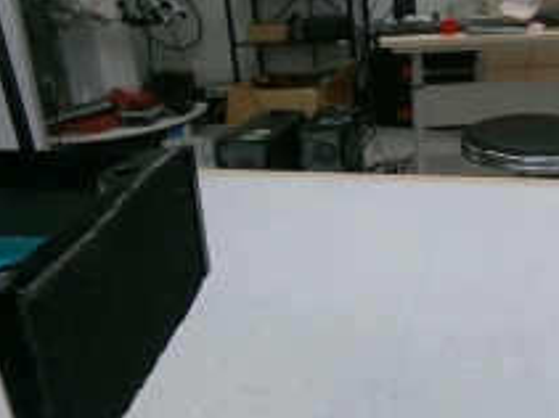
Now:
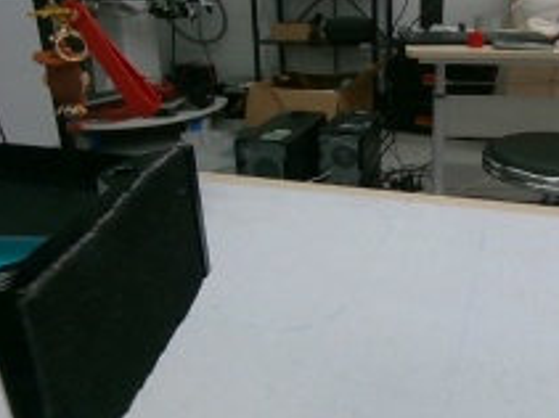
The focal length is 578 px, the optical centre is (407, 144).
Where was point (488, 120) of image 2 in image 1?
[467, 107]
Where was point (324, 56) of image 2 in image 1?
[303, 56]
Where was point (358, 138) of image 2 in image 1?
[339, 133]
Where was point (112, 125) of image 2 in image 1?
[92, 137]
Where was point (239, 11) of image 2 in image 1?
[214, 16]
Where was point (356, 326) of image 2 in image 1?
[313, 298]
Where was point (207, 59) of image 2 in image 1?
[185, 65]
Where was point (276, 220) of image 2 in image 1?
[239, 206]
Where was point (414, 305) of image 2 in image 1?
[372, 275]
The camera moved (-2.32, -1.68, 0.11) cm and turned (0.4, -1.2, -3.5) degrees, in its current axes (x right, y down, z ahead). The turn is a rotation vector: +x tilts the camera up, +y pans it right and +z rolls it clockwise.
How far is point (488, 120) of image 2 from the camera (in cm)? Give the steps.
Same point in image 1: (467, 107)
Lens distortion: small
Without the rotation = (467, 107) rotated by (-0.4, 1.2, 3.5) degrees = (481, 115)
Disparity in x = 481 - 488 = -7 px, too small to triangulate
Estimated depth: about 199.0 cm
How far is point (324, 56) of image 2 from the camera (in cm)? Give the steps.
Same point in image 1: (303, 56)
Lens distortion: small
Without the rotation = (303, 56) rotated by (-0.4, 1.2, 3.5) degrees = (321, 55)
Disparity in x = 321 - 324 = -3 px, too small to triangulate
Estimated depth: about 345.4 cm
